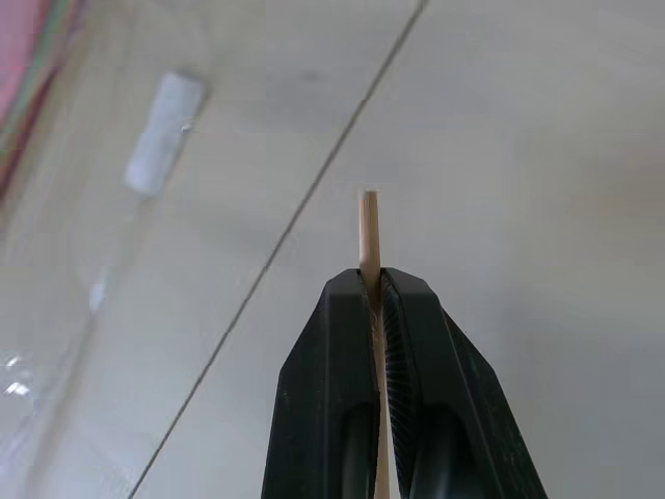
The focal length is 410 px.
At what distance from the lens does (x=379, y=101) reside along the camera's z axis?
145 millimetres

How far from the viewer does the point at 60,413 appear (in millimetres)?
194

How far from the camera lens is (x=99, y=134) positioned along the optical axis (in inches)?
7.77

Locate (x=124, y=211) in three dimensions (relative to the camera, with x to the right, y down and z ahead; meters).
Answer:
(-0.095, -0.018, 0.188)

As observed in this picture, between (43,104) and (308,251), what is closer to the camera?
(308,251)

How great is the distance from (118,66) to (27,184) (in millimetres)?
82

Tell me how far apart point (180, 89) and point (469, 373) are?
0.564ft

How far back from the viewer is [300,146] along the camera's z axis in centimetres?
15.6

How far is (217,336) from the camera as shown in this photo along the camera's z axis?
0.164 metres

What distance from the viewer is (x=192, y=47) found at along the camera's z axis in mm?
180

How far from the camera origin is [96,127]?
19.9cm

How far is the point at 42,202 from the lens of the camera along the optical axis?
0.210 metres

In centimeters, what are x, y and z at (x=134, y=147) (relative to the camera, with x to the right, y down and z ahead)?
(-9.1, -4.8, 18.8)

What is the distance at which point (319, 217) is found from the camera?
0.151 metres

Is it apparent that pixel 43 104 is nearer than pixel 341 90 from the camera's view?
No

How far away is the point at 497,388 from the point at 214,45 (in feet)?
0.571

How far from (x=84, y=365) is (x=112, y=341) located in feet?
0.069

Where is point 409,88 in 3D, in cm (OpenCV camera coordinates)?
(2.7, -5.6, 14.1)

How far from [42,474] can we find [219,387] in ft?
0.376

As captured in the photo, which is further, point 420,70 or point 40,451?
point 40,451
